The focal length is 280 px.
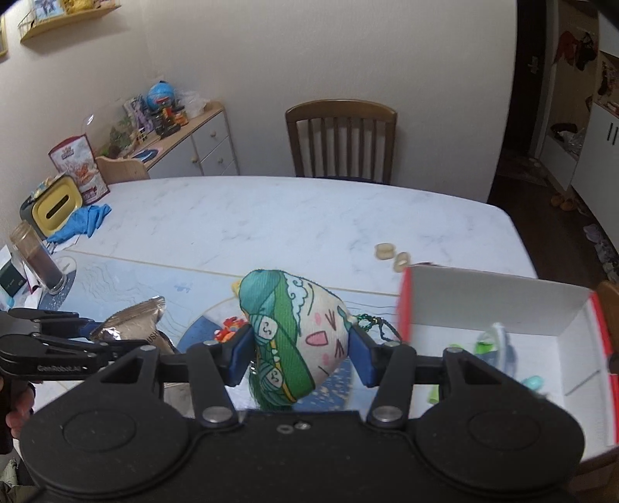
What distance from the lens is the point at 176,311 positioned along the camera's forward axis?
42.3cm

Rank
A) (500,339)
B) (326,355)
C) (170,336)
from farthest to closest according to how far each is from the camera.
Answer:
(170,336)
(500,339)
(326,355)

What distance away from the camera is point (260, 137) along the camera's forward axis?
1.28 m

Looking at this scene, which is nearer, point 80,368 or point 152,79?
point 80,368

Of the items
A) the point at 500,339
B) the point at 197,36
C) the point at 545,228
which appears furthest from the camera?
the point at 545,228

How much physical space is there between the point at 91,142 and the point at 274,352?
110.1 centimetres

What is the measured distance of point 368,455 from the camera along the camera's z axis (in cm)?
4.5

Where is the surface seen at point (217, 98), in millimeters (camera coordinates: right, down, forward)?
(-401, -779, 1151)

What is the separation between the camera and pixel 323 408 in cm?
30.4

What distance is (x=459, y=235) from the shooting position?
0.48m

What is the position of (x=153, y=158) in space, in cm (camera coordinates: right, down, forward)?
(-50.7, -35.9, 83.4)

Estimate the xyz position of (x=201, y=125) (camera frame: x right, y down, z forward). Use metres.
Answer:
(-0.420, -0.571, 1.044)

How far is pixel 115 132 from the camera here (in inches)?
33.83

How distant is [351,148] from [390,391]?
1.25 metres

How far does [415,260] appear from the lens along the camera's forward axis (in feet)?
1.47

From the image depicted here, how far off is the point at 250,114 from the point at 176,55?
49.5 cm

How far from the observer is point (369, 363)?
9.7 centimetres

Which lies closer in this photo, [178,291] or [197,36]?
[178,291]

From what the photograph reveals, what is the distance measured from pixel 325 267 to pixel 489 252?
30.1 centimetres

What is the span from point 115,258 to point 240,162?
3.328 feet

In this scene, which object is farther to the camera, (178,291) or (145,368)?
(178,291)

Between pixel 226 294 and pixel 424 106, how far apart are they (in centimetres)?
110.1

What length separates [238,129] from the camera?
1.26 m
